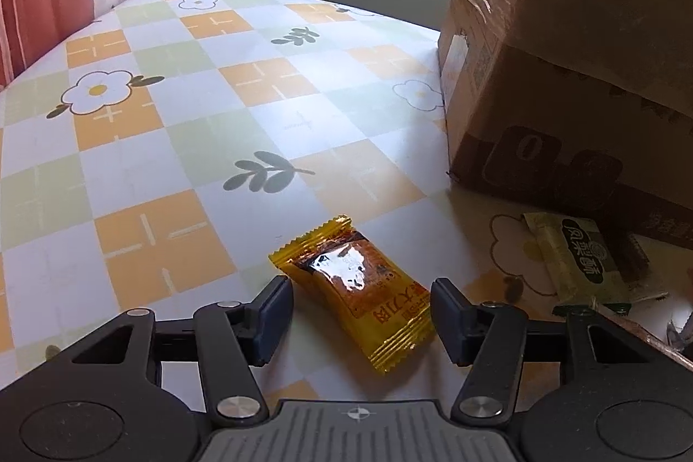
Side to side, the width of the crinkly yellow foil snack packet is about 3.0 centimetres.
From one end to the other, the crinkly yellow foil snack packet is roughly 6.3 centimetres.
